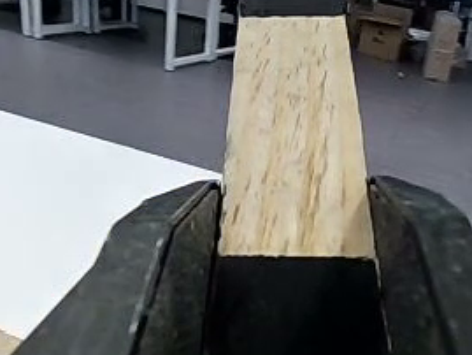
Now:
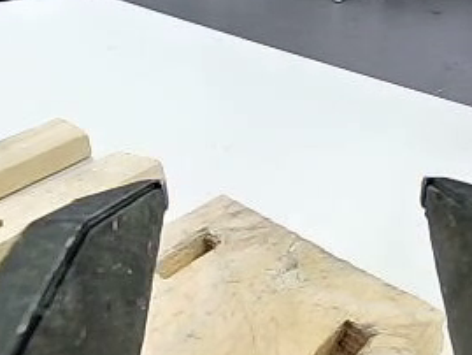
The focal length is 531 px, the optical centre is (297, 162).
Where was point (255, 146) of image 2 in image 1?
[16, 242]
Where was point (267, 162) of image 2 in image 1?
[27, 259]
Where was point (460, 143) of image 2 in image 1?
hidden
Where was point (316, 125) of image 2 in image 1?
[93, 212]
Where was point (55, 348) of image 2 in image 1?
on the gripper
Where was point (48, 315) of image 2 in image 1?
on the gripper
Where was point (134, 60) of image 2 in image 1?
out of view
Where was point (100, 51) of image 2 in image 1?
out of view
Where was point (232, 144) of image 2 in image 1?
out of view
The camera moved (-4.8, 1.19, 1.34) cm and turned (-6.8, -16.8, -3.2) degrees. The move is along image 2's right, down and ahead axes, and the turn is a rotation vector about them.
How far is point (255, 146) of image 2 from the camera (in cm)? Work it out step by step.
Match in image 1: (16, 242)
Lens distortion: small
With the camera's turn undone = (16, 242) rotated by (6.8, 16.8, 3.2) degrees = (193, 163)
Parallax in x = 193 - 255 = -62 px
Pixels from centre = 193 - 297 = -104 px
Depth = (focal length * move right - pixels from centre * move ahead) / parallax = (531 * (-4.8) - (-104) * 1.34) / (-62) = (-2548.8 - (-139.36)) / (-62) = -2409.44 / (-62) = 38.9 cm
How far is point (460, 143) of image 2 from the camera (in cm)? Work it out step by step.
Match in image 1: hidden, so can't triangulate
Depth ≈ 42.0 cm
